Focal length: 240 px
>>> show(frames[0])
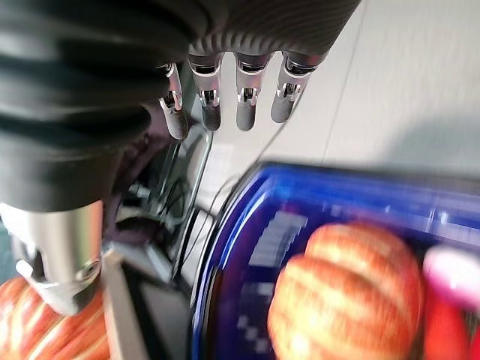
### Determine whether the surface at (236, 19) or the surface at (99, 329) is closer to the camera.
the surface at (236, 19)

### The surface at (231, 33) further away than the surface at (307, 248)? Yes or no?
no

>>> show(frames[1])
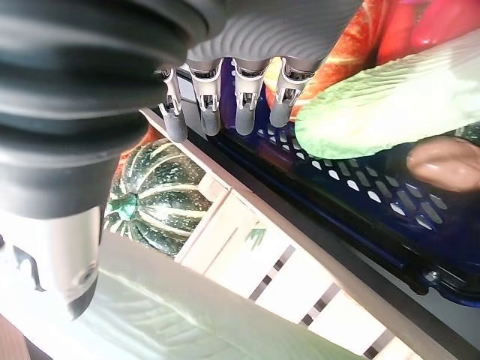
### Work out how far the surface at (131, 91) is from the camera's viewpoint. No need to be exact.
about 5 centimeters

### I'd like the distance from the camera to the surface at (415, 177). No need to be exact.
about 29 centimeters

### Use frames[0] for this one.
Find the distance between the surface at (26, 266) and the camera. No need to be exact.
about 6 centimeters

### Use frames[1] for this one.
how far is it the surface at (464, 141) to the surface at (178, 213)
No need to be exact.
about 35 centimeters

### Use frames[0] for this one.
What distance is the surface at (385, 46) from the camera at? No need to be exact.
about 52 centimeters

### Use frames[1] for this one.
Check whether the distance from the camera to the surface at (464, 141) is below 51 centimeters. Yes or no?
yes

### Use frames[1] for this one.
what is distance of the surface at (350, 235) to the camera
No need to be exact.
about 27 centimeters

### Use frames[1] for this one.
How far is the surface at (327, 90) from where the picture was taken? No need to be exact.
about 29 centimeters

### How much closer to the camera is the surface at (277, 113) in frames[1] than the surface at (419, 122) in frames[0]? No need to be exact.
30 centimeters

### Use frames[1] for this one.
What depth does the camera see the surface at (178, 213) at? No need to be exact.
about 33 centimeters

